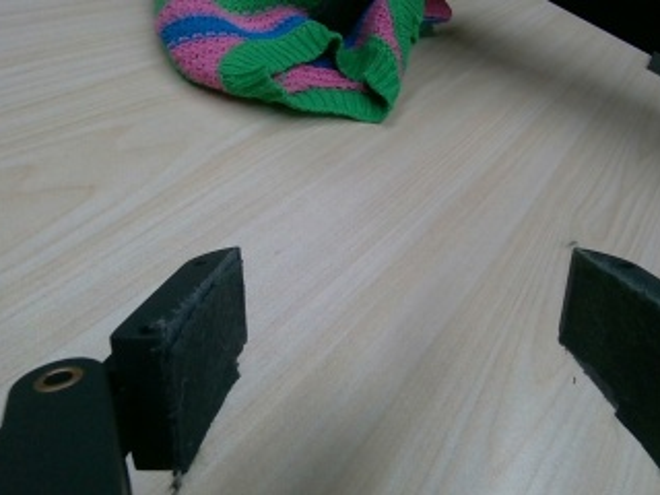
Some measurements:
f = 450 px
**Question:** Please determine whether the point at column 67, row 166 is closer to the camera than the point at column 240, row 442. Reply YES or NO.
**Answer:** NO

**Question:** In this picture, how far from the camera is the point at column 613, row 232?
**Answer:** 8.6 inches

**Question:** If I'm looking through this camera, how far away is the point at column 493, row 209?
**Answer:** 8.3 inches

**Question:** Along the viewing direction, how far away is the point at column 432, row 460?
**Answer:** 5.2 inches

**Question:** Report the depth value at the point at column 502, row 331.
**Answer:** 6.6 inches

**Question:** i need the depth for the point at column 580, row 155
**Answer:** 10.1 inches

**Question:** Calculate the distance from the point at column 613, row 232 to the point at column 432, row 460.
**Answer:** 6.3 inches

